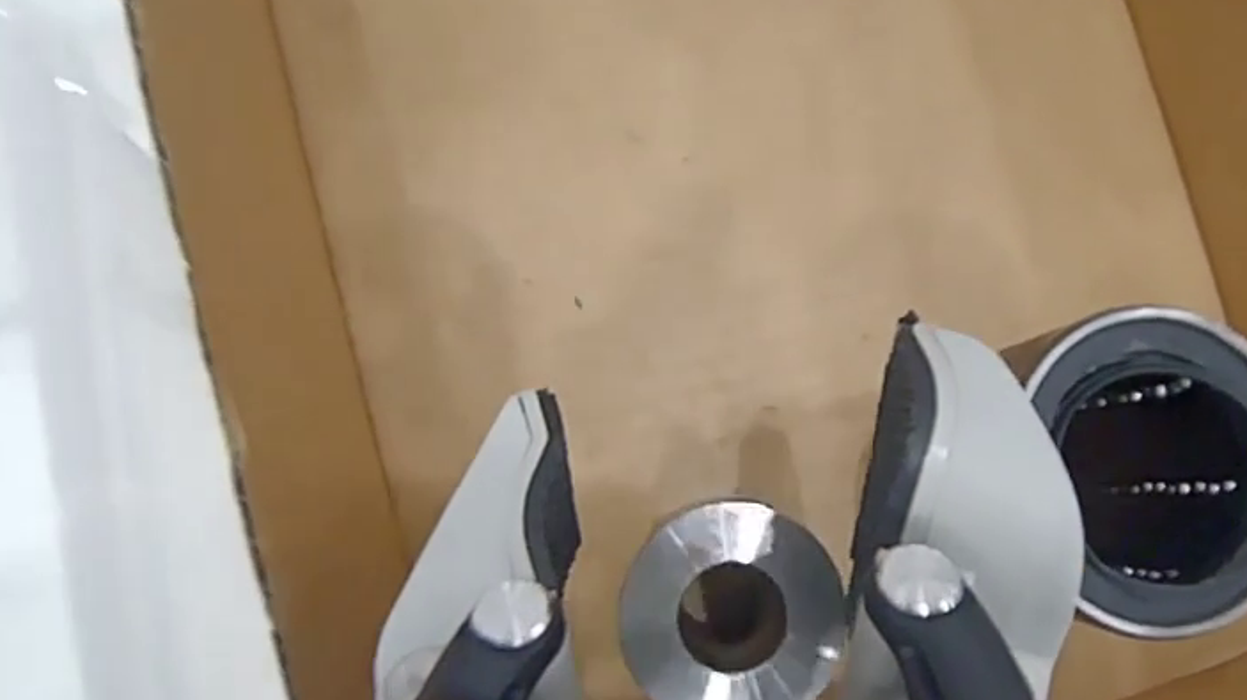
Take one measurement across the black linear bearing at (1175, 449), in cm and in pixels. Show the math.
True span ~ 5.1 cm
Endpoints: (1140, 309), (1219, 626)
Apparent span = sqrt((1219 - 1140)**2 + (626 - 309)**2) = 327 px
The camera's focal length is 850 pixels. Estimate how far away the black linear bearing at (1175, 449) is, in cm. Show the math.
Distance = focal length * true span / apparent span = 850 * 5.1 / 327 = 13.3 cm
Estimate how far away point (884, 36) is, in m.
0.206
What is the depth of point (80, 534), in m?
0.183
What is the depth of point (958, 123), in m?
0.205
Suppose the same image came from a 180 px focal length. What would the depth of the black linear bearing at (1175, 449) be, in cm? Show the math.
Distance = focal length * true span / apparent span = 180 * 5.1 / 327 = 2.8 cm
